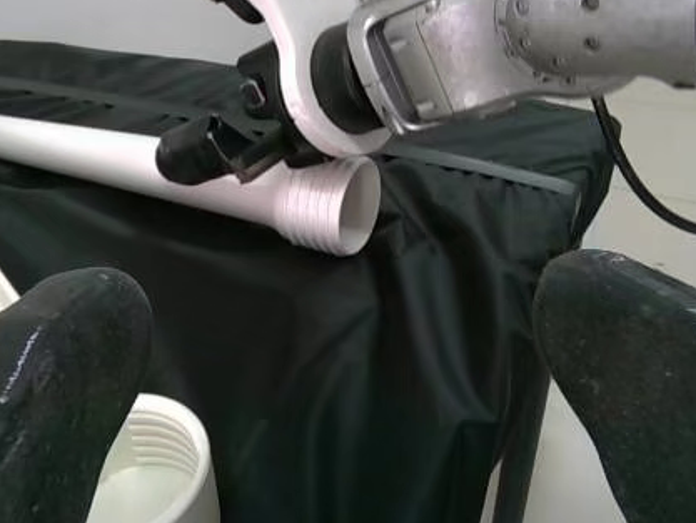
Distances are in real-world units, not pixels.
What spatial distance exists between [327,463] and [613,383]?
16.5cm

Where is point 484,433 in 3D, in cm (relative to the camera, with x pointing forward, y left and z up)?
(25.8, -4.9, -6.3)

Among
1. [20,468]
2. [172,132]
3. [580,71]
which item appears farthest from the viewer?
[172,132]

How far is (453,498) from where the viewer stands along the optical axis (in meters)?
0.240

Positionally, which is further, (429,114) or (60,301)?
(429,114)

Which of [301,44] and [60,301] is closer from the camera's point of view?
[60,301]

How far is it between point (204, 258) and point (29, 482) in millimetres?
276

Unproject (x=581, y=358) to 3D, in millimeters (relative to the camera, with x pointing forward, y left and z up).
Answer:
(96, -31, -13)

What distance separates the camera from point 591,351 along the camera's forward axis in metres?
0.093

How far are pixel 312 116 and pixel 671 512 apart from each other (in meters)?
0.223

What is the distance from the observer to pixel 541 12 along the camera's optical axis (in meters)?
0.217

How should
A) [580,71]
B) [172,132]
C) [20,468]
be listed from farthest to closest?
[172,132], [580,71], [20,468]

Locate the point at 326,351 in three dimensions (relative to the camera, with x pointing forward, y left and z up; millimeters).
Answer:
(280, 9, -36)

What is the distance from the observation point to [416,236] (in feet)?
1.129

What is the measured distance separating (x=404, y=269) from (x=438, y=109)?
0.088 meters

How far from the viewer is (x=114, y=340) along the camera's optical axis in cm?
8.8

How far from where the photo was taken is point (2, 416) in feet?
0.196

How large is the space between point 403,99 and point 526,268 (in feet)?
0.355

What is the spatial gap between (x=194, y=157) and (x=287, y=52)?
73 mm

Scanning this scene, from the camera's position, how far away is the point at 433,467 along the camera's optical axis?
24.5cm

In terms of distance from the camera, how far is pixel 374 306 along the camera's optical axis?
0.302 m

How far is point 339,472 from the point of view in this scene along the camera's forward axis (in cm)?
23.7
